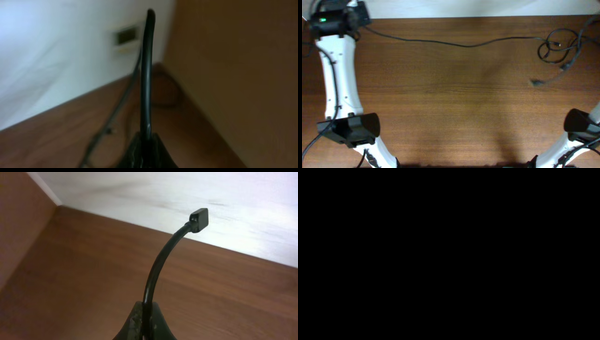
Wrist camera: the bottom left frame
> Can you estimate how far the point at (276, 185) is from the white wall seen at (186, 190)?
15.4cm
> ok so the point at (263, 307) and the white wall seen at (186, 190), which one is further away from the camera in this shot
the point at (263, 307)
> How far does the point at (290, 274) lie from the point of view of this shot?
43.1cm
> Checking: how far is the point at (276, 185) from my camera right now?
25.2cm
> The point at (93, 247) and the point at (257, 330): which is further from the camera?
the point at (93, 247)
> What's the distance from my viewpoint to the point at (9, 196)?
41.6cm
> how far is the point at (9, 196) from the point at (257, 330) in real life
75.2cm
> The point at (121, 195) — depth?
41.1cm
